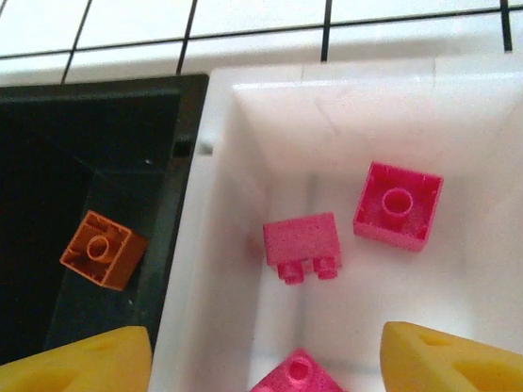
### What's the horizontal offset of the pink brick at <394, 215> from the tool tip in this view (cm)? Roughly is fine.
right 6

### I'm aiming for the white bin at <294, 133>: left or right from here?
right

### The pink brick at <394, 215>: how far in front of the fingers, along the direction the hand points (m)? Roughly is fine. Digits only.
0.08

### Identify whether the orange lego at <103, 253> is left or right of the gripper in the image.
left

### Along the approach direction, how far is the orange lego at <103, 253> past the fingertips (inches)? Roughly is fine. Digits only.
4

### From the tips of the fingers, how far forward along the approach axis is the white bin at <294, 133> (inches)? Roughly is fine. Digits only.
4

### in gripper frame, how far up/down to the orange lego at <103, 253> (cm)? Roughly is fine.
down 4

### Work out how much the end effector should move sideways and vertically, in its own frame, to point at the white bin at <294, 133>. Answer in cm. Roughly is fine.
right 1, up 3

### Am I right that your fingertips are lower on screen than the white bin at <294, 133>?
yes

